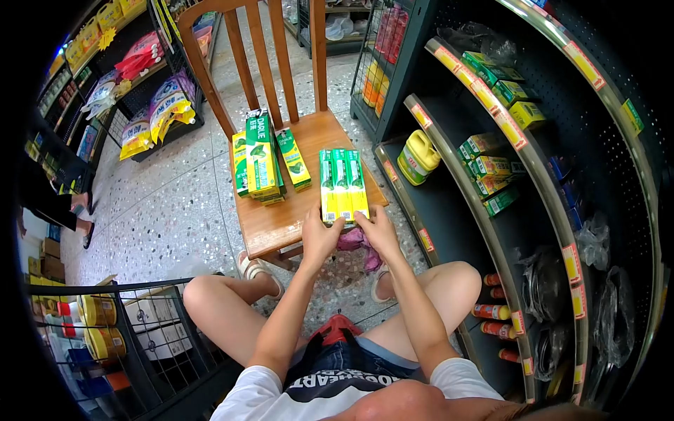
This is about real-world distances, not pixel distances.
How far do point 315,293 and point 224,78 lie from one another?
1616mm

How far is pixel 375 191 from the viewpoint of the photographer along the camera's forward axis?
542 millimetres

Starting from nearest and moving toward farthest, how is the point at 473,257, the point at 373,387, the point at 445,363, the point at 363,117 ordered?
the point at 373,387 < the point at 445,363 < the point at 473,257 < the point at 363,117

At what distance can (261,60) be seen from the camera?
0.390 m

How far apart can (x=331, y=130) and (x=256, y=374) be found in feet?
2.087

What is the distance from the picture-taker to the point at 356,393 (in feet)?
0.725

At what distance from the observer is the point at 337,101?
1.194m

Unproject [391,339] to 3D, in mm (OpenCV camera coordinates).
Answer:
(112, 318, 472)

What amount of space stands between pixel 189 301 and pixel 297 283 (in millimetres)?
272

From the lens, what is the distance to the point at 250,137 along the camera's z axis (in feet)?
1.402

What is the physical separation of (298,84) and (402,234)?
1.154 m

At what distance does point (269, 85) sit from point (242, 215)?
338 millimetres

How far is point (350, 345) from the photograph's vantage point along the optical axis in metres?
0.484

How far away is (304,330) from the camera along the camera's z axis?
2.568ft

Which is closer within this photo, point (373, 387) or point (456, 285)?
point (373, 387)

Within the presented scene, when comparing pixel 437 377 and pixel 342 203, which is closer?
pixel 437 377

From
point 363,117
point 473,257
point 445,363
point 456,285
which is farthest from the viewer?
point 363,117

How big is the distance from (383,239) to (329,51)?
5.317 ft

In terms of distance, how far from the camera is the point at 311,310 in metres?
0.820

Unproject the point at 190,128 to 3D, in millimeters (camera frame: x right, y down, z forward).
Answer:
(-979, -531, 1010)

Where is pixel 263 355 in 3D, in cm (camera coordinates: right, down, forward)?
(-14.9, 25.4, 30.5)

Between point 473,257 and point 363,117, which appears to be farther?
point 363,117

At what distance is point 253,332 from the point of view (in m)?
0.420
